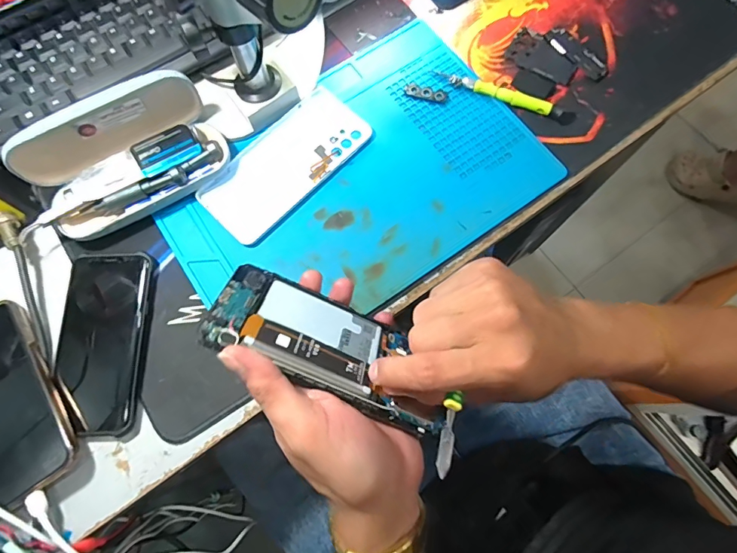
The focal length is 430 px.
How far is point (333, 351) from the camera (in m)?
0.268
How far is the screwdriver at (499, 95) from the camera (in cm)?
41.7
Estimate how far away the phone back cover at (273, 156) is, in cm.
40.5
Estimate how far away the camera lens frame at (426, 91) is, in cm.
42.3
